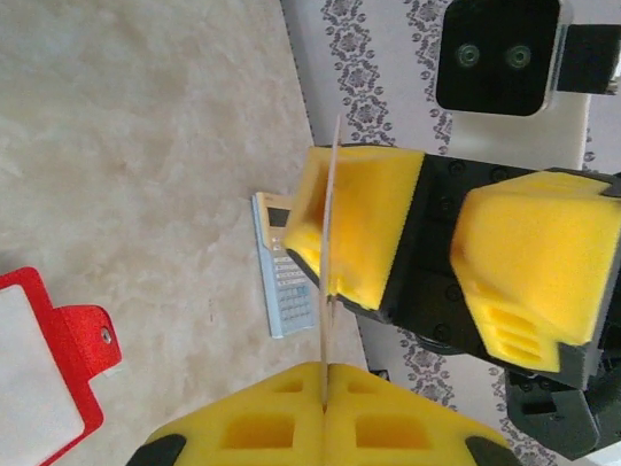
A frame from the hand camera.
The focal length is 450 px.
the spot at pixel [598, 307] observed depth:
9.2 centimeters.
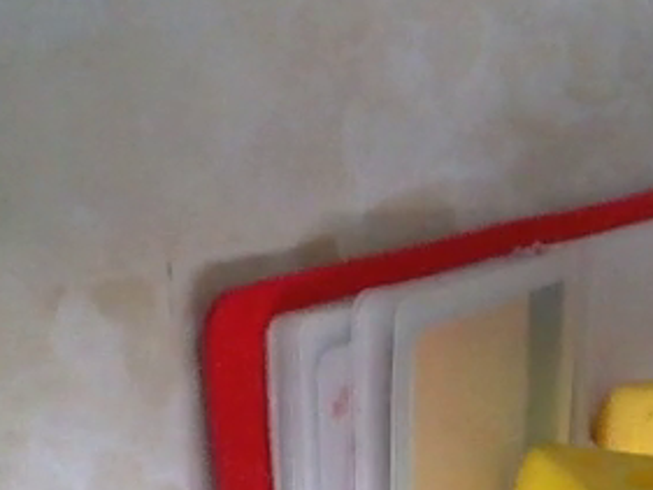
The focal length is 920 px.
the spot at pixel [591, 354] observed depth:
20.2 centimeters.
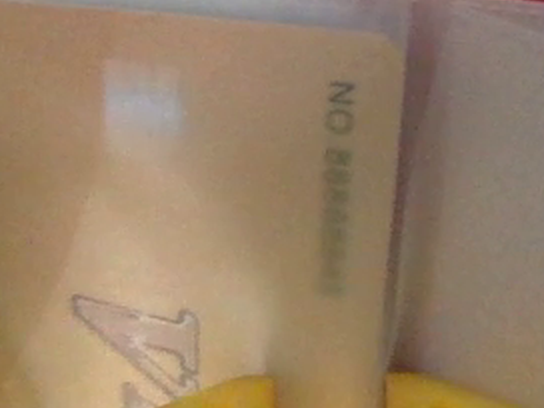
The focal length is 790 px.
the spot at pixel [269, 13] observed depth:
7.9 centimeters.
